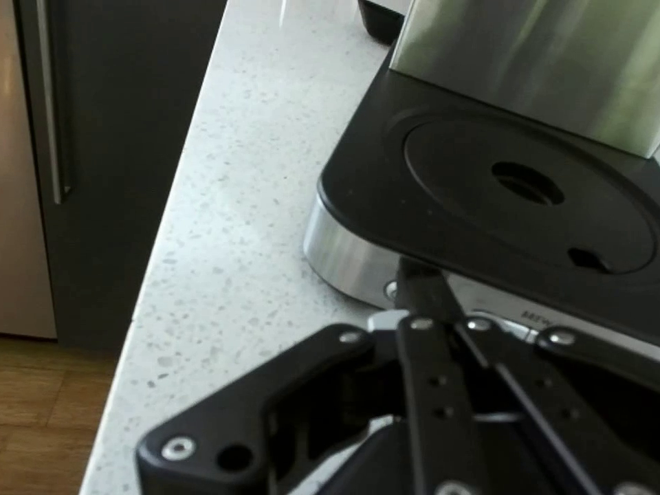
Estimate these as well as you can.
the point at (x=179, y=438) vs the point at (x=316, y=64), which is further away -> The point at (x=316, y=64).
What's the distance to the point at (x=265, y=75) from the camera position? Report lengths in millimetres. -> About 338 millimeters.
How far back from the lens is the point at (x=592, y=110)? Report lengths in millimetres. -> About 289 millimeters.
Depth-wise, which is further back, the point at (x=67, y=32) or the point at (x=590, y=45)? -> The point at (x=67, y=32).
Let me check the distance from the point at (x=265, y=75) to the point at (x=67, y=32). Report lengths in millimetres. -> About 467 millimeters.
